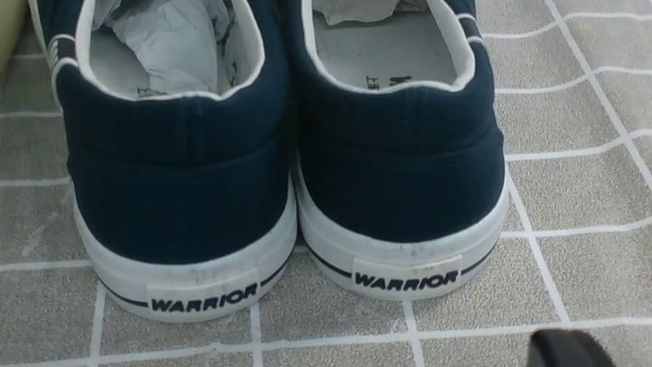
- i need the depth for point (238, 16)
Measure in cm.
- Roughly 27.2cm.
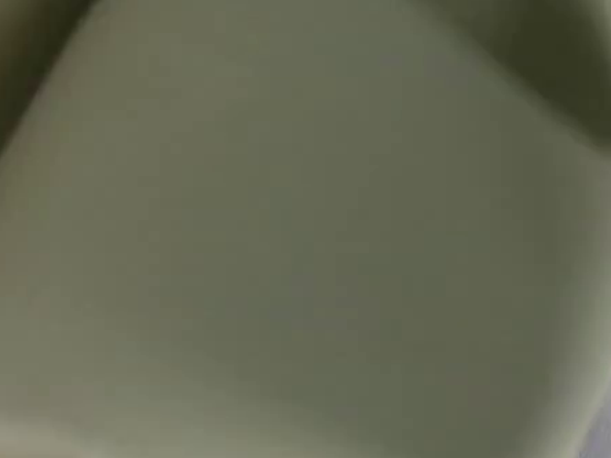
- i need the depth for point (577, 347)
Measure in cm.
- Roughly 21.2cm.
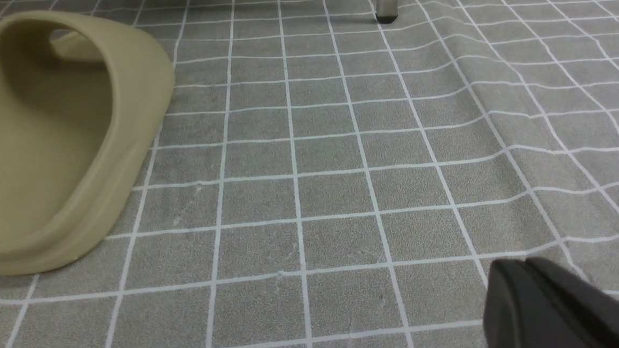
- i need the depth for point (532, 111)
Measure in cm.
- Roughly 37.2cm.
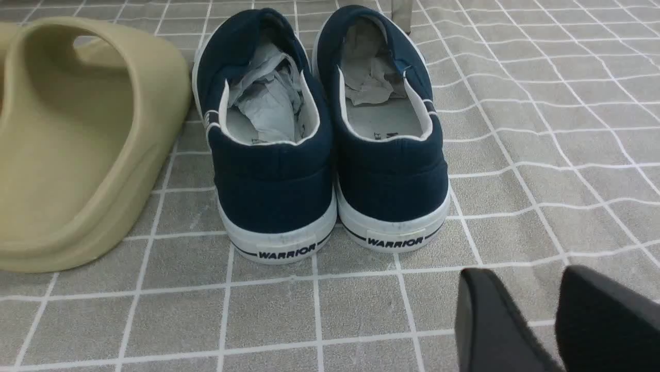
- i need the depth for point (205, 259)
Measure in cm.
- Roughly 28.0cm.
